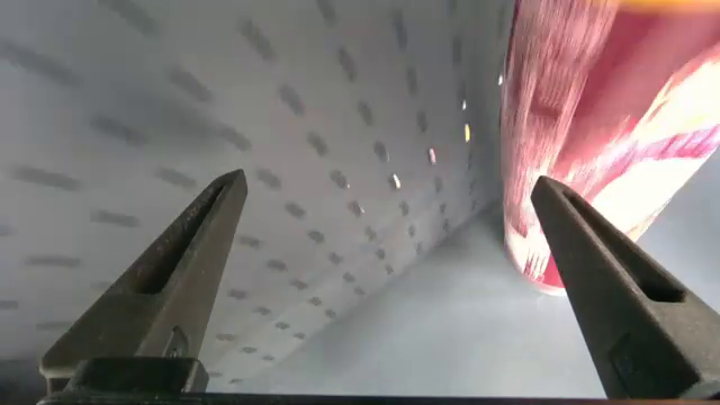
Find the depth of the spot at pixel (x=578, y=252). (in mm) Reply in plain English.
The estimated depth of the spot at pixel (x=578, y=252) from the camera is 100 millimetres.
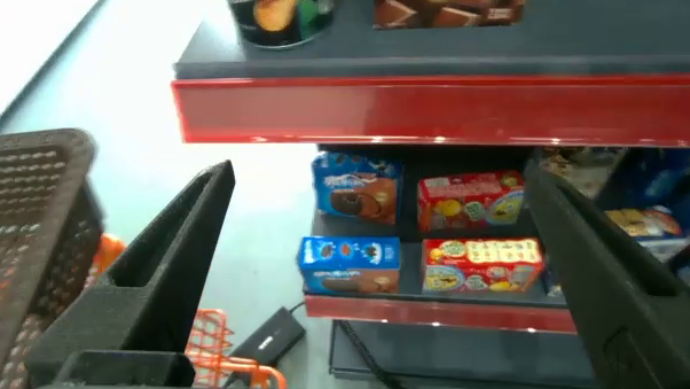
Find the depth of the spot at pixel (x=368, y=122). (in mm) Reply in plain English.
The estimated depth of the spot at pixel (x=368, y=122) from the camera is 229 millimetres.
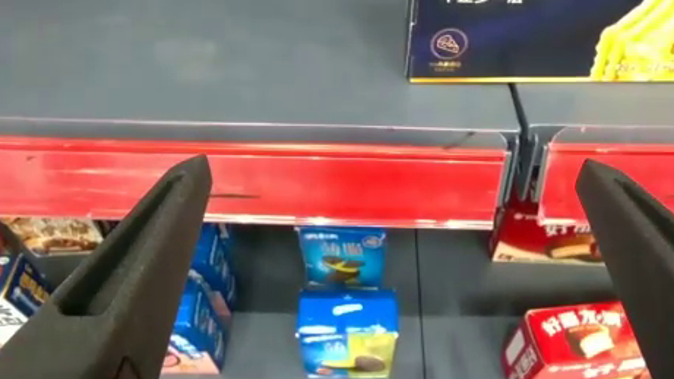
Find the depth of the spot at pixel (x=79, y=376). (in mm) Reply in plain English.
The estimated depth of the spot at pixel (x=79, y=376) from the camera is 68 millimetres.
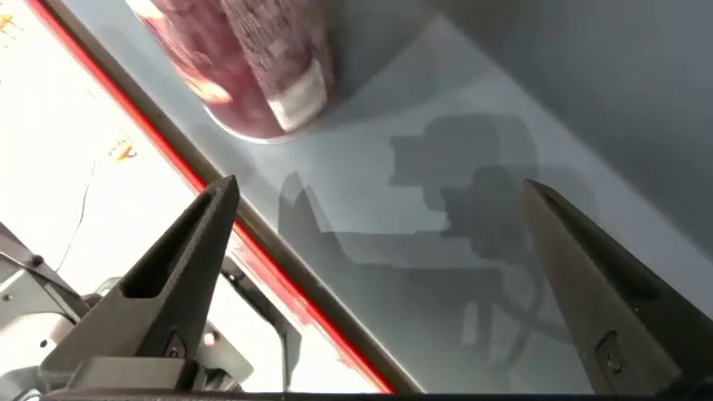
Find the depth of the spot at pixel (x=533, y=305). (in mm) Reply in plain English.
The estimated depth of the spot at pixel (x=533, y=305) from the camera is 177 millimetres.
